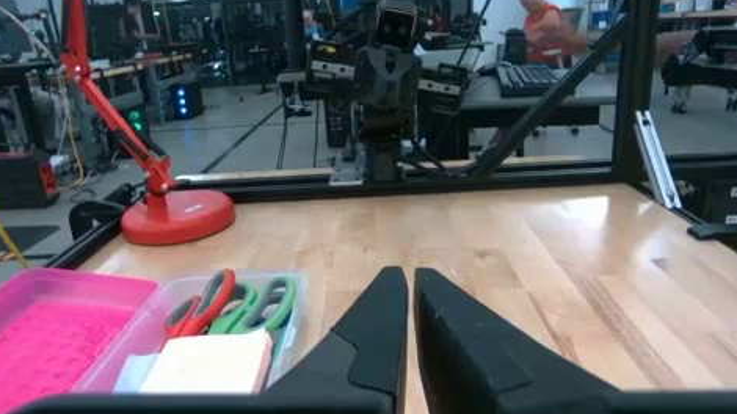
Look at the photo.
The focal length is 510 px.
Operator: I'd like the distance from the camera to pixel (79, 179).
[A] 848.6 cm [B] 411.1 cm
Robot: B
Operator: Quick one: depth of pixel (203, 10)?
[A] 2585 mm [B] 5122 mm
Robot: B
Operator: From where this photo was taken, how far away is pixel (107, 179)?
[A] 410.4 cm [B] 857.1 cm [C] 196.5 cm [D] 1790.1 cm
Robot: A
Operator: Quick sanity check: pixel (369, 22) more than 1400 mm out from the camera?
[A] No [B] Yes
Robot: A
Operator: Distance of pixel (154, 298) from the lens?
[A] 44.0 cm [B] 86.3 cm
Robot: A
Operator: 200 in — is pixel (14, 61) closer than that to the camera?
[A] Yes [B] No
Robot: A
